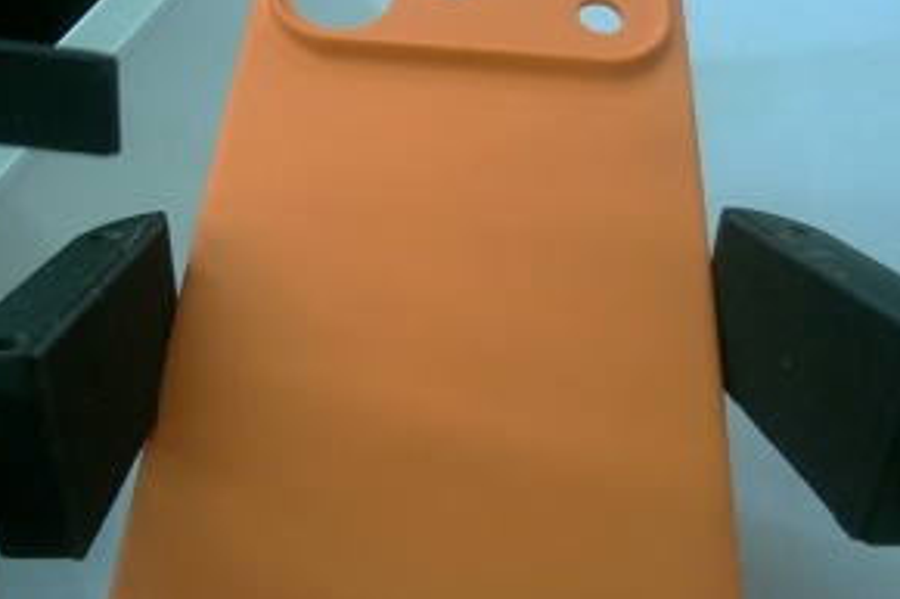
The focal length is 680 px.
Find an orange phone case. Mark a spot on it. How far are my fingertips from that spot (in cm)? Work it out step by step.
Where the fingertips would meet: pixel (446, 302), depth ≈ 11.2 cm
Orange phone case: pixel (436, 454), depth ≈ 8.3 cm
Ahead = object depth − fingertip depth = 8.3 − 11.2 = -2.9 cm
Right of the fingertips ≈ -0.4 cm
Down from the fingertips ≈ 1.7 cm
Straight-line distance = √(ahead² + right² + down²) = √((-2.9)² + (-0.4)² + 1.7²) = 3.4 cm
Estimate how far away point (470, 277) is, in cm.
8.8
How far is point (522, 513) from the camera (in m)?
0.08
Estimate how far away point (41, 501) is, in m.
0.07
